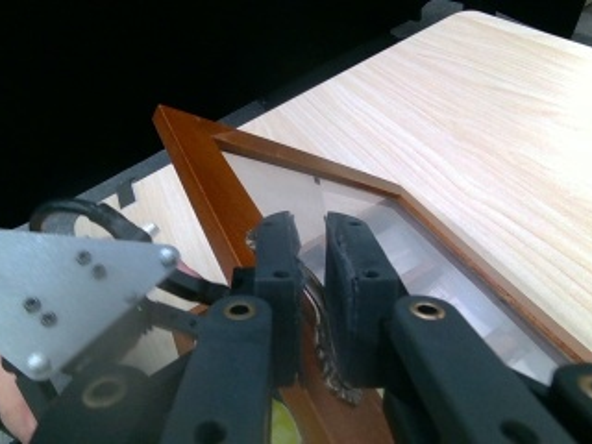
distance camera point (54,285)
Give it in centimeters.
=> 12.6 cm or so.
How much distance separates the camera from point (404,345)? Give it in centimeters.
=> Its depth is about 6.8 cm.
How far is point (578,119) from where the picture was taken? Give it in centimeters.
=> Point (578,119) sits about 39.2 cm away.
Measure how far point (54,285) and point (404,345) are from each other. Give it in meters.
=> The distance is about 0.113 m.
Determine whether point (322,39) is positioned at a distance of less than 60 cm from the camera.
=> no
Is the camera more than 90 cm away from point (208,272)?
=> no
